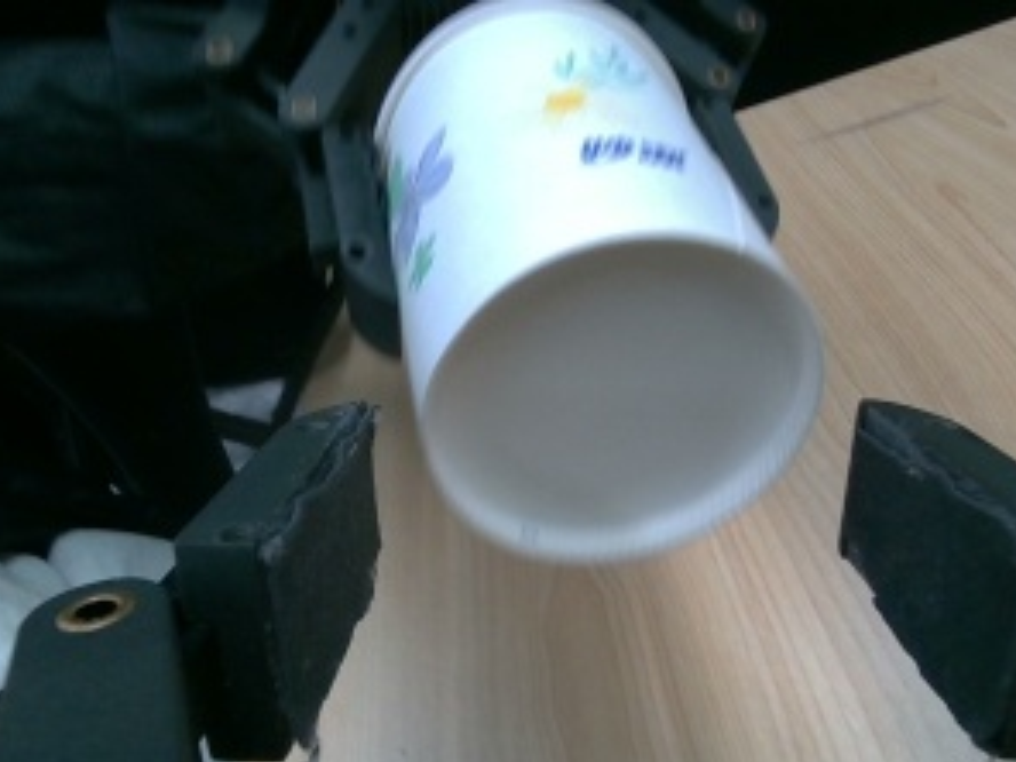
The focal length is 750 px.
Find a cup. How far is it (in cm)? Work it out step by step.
Location: (609, 334)
Edges: (408, 373), (728, 186)
Size in pixels = √((728 − 408)² + (373 − 186)²) = 371 px
Real size ≈ 4.8 cm
Depth = focal length × real size ÷ size in pixels = 750 × 4.8 ÷ 371 = 9.7 cm
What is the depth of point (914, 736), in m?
0.197
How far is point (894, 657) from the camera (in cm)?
21.4
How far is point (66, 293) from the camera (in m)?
0.324
